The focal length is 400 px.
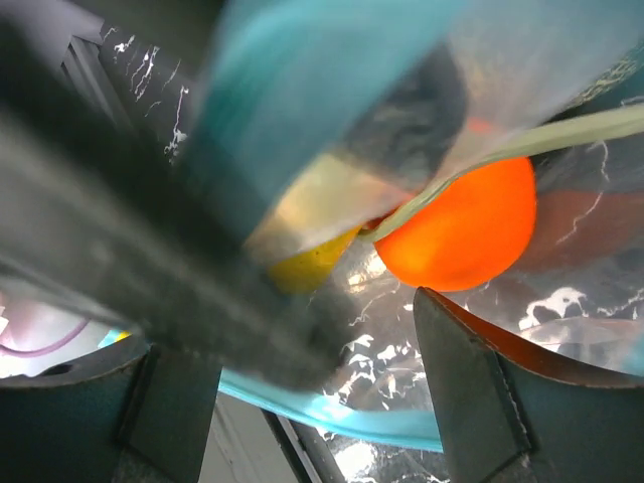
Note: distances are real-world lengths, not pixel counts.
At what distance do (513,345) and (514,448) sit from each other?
0.080ft

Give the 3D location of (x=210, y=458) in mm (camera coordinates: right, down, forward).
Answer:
(-106, 196, 360)

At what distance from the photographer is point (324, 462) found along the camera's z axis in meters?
0.294

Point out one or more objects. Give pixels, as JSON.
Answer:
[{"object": "orange fruit", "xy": [463, 231]}]

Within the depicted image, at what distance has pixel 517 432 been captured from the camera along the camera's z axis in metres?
0.071

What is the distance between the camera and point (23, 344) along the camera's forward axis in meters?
0.596

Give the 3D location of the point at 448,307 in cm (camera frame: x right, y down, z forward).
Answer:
(3.7, 1.8, 11.8)

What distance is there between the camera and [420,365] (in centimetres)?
24.9

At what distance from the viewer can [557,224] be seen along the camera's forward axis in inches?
8.04

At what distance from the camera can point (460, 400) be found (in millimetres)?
101

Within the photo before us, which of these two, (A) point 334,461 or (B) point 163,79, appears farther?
(B) point 163,79

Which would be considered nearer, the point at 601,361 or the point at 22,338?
the point at 601,361

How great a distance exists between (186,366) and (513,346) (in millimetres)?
81

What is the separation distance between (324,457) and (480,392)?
0.245 meters

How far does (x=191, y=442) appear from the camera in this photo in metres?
0.107

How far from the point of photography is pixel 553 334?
0.206 meters

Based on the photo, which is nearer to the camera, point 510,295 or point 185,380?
point 185,380

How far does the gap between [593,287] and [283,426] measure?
0.243m
